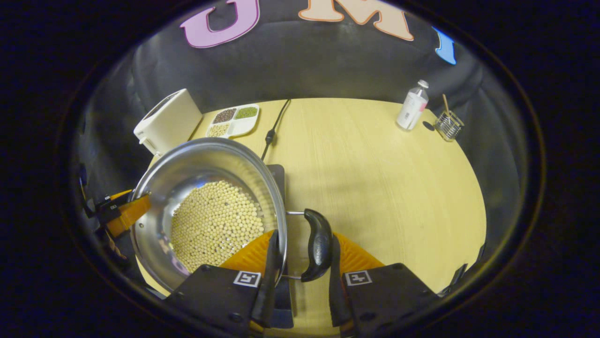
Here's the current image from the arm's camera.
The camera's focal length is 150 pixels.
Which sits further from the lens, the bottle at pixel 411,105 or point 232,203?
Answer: bottle at pixel 411,105
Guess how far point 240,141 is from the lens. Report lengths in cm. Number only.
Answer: 35.5
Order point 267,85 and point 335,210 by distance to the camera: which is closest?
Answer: point 335,210
